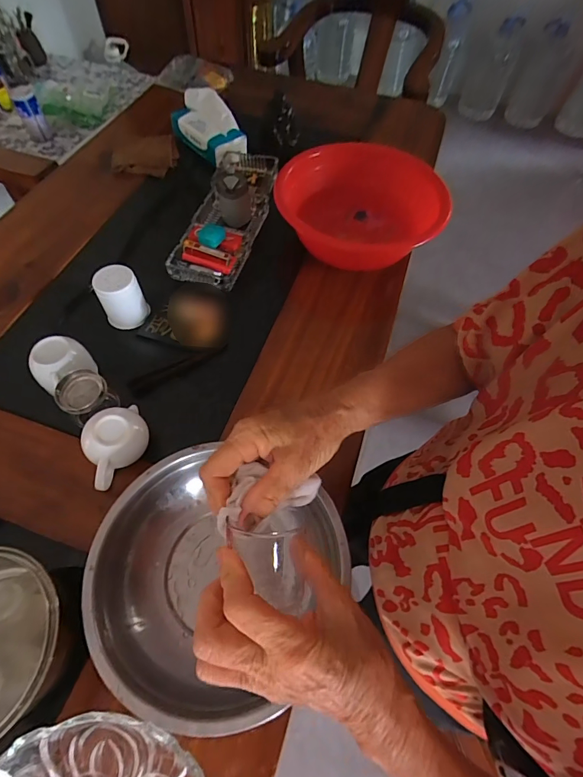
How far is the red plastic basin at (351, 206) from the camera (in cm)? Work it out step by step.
Endpoints: (275, 205), (452, 205)
Actual size ≈ 33.1 cm
Apparent size = 452 - 275 = 177 px
Focal length ≈ 390 px
Distance = focal length · actual size / apparent size = 390 · 33.1 / 177 = 72.9 cm
